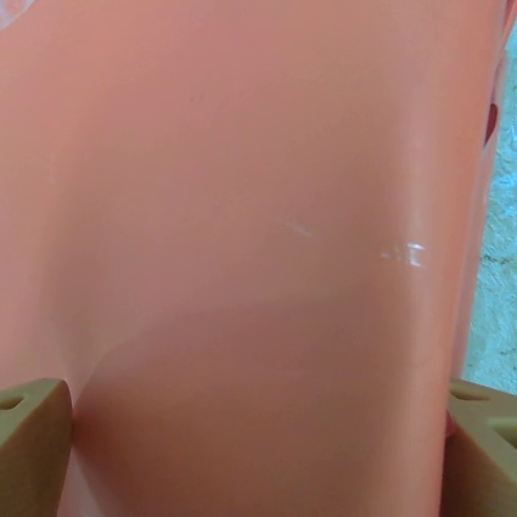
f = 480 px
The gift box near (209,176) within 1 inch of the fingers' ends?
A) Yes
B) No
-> B) No
